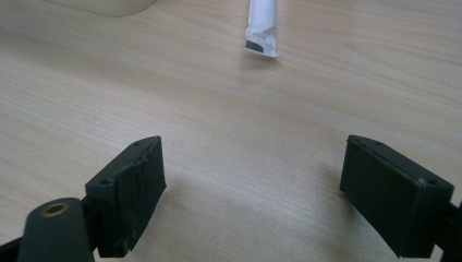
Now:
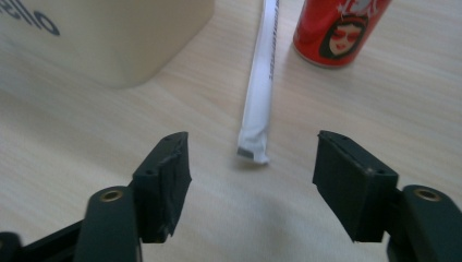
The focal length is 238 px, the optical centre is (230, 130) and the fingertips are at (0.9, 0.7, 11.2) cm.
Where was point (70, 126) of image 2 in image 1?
[75, 51]
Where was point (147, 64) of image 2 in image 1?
out of view
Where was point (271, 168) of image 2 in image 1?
[283, 65]
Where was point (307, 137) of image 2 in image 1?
[318, 36]
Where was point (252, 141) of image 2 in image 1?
[260, 37]
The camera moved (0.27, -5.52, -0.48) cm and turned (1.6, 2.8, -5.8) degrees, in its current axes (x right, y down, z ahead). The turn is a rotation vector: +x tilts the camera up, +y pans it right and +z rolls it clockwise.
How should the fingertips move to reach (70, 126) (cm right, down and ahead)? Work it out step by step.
In image 1: (75, 51)
Lens distortion: small
Corrected for the turn = (75, 51) rotated by (-1.6, -2.8, 5.8) degrees = (68, 40)
Shift in y = 40 − 126 = -86 px
Pixels from centre = 40 − 130 = -90 px
Depth = (focal length × move down − pixels from centre × move ahead) / shift = (238 × (-5.52) − (-90) × (-0.48)) / (-86) = (-1313.76 − 43.2) / (-86) = -1356.96 / (-86) = 15.8 cm
Right of the camera ≈ -10.8 cm
Down from the camera ≈ -0.3 cm
Offset = (right, down, depth) − fingertips = (-10.8, -0.3, 15.8) − (0.9, 0.7, 11.2) = (-11.7, -1.0, 4.6) cm
Between the fingers? no
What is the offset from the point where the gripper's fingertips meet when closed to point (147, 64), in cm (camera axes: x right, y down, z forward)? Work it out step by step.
In image 1: out of view, so can't triangulate
Estimated depth ≈ 16.9 cm
Right of the camera = (x − centre x) × depth / focal length = (147 − 230) × 16.9 / 238 = -5.9 cm
Down from the camera = (y − centre y) × depth / focal length = (64 − 130) × 16.9 / 238 = -4.7 cm
Offset = (right, down, depth) − fingertips = (-5.9, -4.7, 16.9) − (0.9, 0.7, 11.2) = (-6.8, -5.4, 5.7) cm
Between the fingers? no
